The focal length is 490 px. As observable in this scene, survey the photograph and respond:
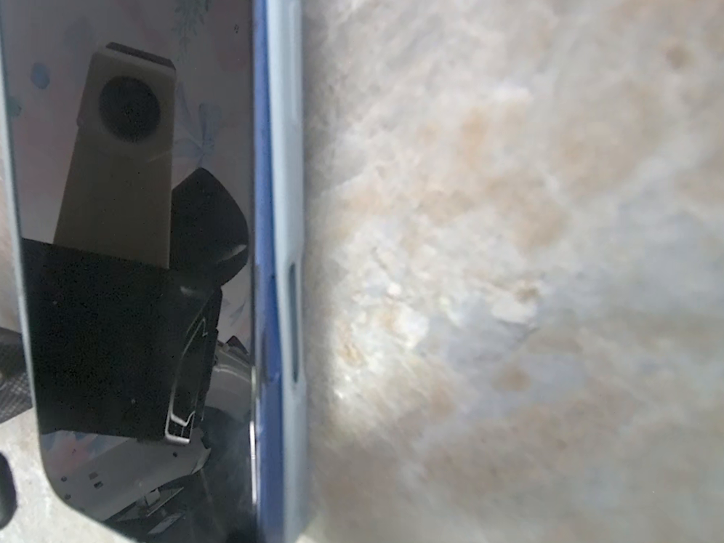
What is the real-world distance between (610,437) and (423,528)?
0.04m

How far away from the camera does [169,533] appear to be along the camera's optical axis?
9.6 cm

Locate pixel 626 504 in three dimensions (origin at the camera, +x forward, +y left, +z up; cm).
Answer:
(8.3, -3.8, -3.3)

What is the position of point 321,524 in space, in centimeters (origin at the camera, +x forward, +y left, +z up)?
(10.0, 0.9, -5.0)

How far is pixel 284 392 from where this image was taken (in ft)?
0.29

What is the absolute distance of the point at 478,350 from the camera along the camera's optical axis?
8.6 centimetres

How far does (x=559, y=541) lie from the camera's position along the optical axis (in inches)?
3.41

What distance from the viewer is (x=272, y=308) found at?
0.08 meters

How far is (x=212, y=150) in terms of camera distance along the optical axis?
85 mm

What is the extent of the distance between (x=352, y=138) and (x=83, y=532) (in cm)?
12.9

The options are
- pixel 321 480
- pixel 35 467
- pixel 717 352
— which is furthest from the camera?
pixel 35 467

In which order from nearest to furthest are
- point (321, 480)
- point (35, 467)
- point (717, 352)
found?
point (717, 352), point (321, 480), point (35, 467)

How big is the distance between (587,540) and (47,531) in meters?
0.15

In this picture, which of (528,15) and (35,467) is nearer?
(528,15)

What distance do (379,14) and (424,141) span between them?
20 millimetres

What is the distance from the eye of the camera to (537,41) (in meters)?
0.08

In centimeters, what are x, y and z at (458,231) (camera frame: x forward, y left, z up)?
(8.5, -1.4, 0.6)

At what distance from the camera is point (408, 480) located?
9.3 centimetres

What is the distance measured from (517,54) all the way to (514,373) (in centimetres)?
4.5

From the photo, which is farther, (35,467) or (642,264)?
(35,467)

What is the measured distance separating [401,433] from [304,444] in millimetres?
20

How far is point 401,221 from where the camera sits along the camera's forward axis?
3.44 inches
